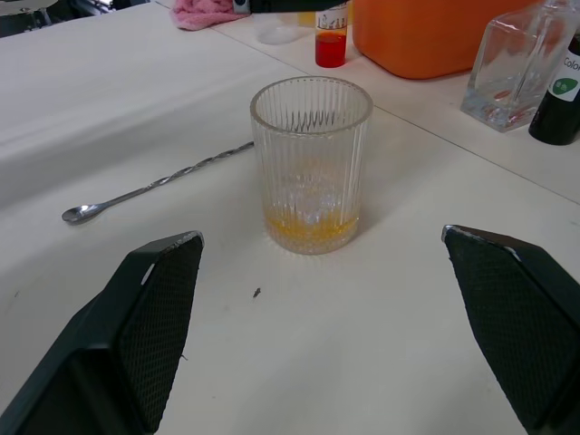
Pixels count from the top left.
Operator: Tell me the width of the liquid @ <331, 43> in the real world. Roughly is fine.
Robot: About 4 centimeters, judging by the image.
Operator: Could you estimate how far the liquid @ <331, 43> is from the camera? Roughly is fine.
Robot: The liquid @ <331, 43> sits about 42 centimeters away.
